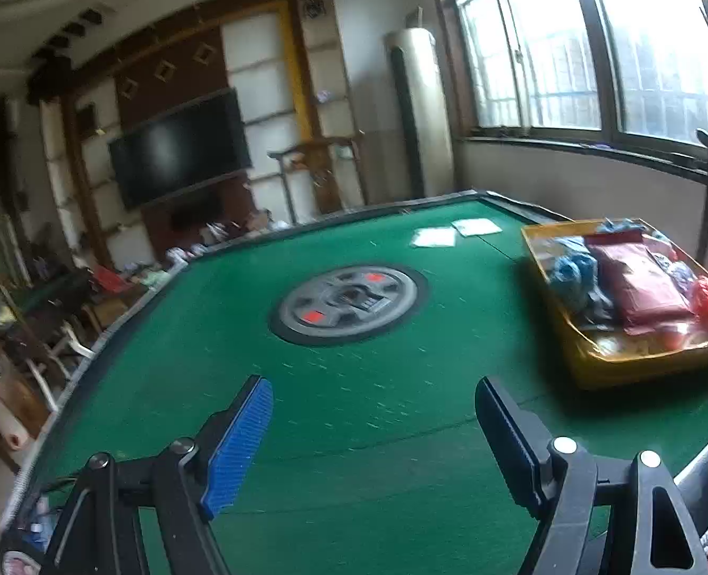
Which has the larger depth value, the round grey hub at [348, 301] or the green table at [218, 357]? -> round grey hub
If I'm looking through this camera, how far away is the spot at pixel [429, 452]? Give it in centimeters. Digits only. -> 22.0
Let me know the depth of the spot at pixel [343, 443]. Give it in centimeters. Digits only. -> 24.5
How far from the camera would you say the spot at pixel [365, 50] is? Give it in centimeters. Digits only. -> 215.0
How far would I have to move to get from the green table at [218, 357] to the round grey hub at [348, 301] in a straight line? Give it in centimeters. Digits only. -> 19.7
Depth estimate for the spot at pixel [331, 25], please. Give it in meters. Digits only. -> 2.074
